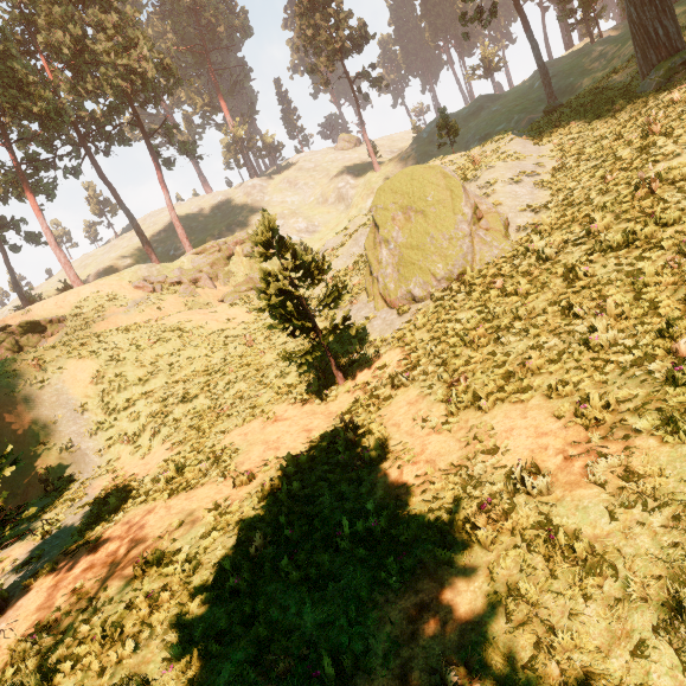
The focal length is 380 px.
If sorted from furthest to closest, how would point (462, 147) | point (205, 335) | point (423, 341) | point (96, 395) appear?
point (462, 147) → point (205, 335) → point (96, 395) → point (423, 341)

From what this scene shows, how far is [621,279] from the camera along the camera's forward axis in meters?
8.71

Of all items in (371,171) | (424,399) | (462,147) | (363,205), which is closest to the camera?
(424,399)

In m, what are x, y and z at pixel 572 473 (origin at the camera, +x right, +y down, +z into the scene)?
(3.20, 1.81, 5.29)

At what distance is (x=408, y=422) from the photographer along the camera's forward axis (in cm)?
923

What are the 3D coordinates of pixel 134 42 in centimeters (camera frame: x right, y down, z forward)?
(-2161, -3125, 3917)

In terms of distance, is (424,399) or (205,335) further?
(205,335)

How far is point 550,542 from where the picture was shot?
4.63 m

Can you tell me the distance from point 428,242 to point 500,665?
41.2 feet

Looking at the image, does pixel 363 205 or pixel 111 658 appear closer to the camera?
pixel 111 658

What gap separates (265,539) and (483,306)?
873 cm

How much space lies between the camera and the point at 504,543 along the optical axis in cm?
496

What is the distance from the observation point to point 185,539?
823cm

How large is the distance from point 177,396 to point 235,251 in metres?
24.8

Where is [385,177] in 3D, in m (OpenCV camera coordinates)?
(5.09, -19.78, 44.97)

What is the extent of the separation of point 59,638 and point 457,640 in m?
7.06

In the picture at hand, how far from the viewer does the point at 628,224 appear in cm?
929

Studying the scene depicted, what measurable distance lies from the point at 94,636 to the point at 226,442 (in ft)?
23.0

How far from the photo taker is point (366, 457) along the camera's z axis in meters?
8.29

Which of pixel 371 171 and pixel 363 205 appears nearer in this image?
pixel 363 205

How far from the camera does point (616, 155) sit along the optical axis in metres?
14.4

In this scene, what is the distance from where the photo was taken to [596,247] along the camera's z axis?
9.95 m

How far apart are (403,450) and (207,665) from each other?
15.7 feet
